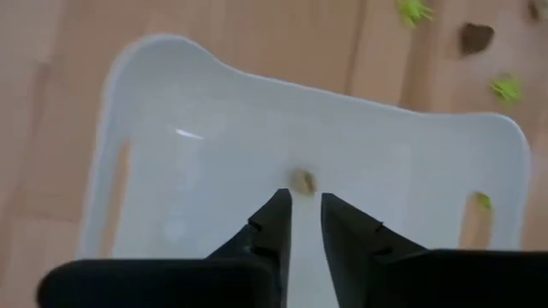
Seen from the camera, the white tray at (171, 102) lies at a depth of 0.175 m.
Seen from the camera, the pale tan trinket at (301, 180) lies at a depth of 0.199 m.
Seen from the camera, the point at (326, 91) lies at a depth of 0.203 m.
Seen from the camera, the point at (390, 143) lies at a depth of 0.215 m.
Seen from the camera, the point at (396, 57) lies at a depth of 0.214 m.
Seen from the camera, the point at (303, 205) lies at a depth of 0.200 m.
